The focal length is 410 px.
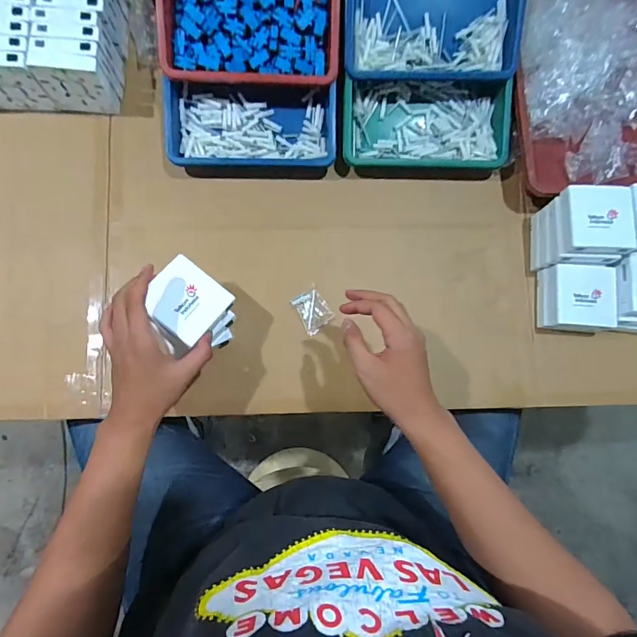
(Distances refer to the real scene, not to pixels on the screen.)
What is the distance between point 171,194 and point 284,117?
0.20m

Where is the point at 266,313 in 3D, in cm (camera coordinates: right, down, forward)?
(-7.5, -0.5, 58.4)

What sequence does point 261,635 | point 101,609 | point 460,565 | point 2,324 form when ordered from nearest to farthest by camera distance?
point 261,635 < point 101,609 < point 460,565 < point 2,324

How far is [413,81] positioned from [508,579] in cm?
65.0

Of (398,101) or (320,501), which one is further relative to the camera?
(398,101)

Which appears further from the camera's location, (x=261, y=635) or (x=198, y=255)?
(x=198, y=255)

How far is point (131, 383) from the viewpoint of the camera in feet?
1.41

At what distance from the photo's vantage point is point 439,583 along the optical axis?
31.0 cm

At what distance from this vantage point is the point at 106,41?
0.59m

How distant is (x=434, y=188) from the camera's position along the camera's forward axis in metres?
0.66

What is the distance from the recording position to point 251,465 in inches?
48.13

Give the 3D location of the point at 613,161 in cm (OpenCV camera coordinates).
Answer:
(43.8, -23.2, 63.5)

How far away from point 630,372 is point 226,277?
69.1 centimetres

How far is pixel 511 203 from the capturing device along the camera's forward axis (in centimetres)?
65.1

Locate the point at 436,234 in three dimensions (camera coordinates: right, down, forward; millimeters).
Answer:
(190, -133, 676)

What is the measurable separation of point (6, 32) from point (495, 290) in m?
0.76

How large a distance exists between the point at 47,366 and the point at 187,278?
27.5cm

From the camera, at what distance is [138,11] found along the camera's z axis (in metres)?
0.66

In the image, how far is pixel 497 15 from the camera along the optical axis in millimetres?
603

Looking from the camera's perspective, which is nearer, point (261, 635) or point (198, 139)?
point (261, 635)

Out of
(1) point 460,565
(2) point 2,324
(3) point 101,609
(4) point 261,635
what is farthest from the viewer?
(2) point 2,324

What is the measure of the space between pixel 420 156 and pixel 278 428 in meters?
0.90

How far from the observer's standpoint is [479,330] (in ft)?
1.95
